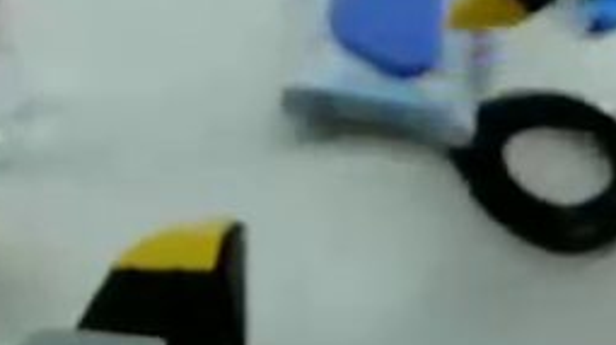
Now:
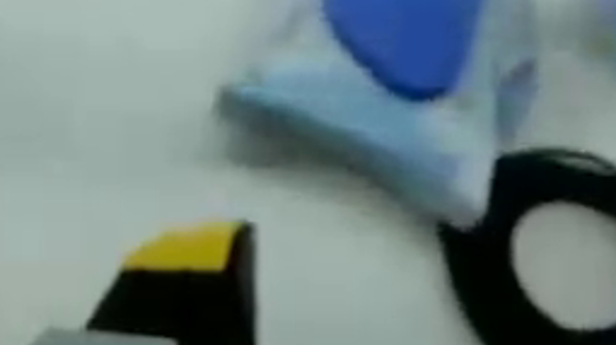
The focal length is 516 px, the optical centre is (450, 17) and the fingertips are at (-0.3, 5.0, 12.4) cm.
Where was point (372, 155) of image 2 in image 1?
[398, 116]
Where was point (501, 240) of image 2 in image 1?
[495, 155]
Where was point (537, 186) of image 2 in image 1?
[516, 119]
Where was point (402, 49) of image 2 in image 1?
[394, 44]
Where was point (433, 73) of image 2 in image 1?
[421, 56]
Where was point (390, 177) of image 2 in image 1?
[412, 128]
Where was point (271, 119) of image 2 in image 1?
[321, 105]
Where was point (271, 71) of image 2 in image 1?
[310, 77]
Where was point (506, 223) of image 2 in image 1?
[496, 144]
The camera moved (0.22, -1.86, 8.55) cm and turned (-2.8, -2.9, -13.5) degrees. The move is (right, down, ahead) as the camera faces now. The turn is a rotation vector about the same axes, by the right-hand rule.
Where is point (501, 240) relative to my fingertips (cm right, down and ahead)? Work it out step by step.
Same point in image 1: (495, 155)
Lens distortion: too large to triangulate
Depth ≈ 17.4 cm
Right of the camera ≈ 1.8 cm
Down from the camera ≈ 8.1 cm
Offset = (right, down, depth) − fingertips = (1.8, 8.1, 17.4) − (-0.3, 5.0, 12.4) = (2.1, 3.1, 5.0) cm
Between the fingers? no
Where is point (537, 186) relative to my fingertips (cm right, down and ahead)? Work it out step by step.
Same point in image 1: (516, 119)
Lens distortion: too large to triangulate
Depth ≈ 19.9 cm
Right of the camera ≈ 3.5 cm
Down from the camera ≈ 6.9 cm
Offset = (right, down, depth) − fingertips = (3.5, 6.9, 19.9) − (-0.3, 5.0, 12.4) = (3.8, 1.9, 7.5) cm
Between the fingers? no
